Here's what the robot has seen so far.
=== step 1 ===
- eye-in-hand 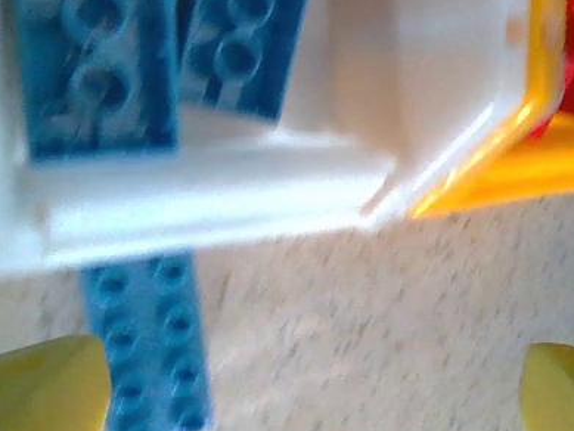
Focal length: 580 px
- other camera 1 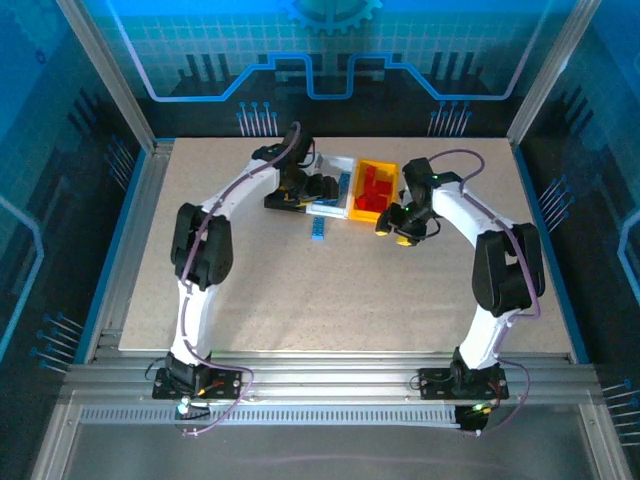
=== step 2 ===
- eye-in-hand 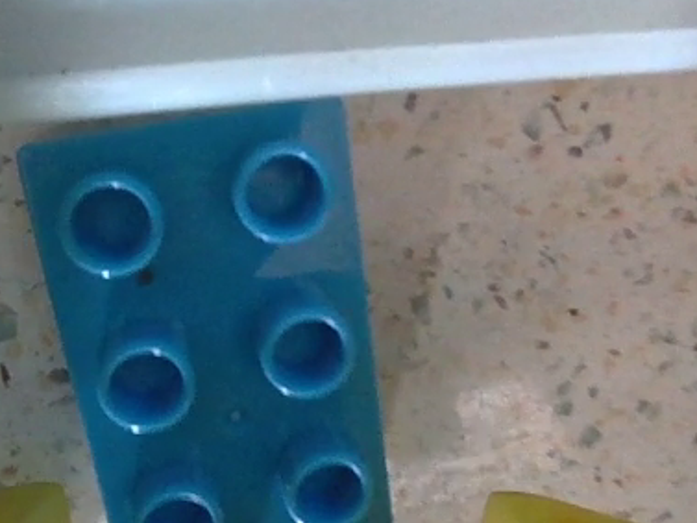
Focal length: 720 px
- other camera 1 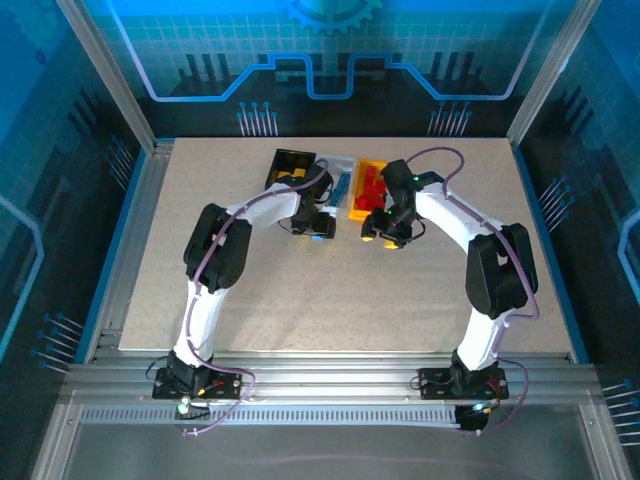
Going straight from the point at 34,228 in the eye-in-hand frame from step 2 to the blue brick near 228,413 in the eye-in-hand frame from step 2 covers 26 millimeters.
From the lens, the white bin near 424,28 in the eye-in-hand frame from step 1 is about 147 millimeters away.
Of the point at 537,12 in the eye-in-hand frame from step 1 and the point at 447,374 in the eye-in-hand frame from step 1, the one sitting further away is the point at 447,374 in the eye-in-hand frame from step 1.
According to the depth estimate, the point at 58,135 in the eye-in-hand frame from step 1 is 119 millimeters from the camera.
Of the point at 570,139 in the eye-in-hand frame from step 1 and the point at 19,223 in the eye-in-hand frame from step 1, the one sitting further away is the point at 570,139 in the eye-in-hand frame from step 1.
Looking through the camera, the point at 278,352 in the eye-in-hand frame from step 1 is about 214 millimeters away.
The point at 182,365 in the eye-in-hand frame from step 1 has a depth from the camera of 175 millimeters.
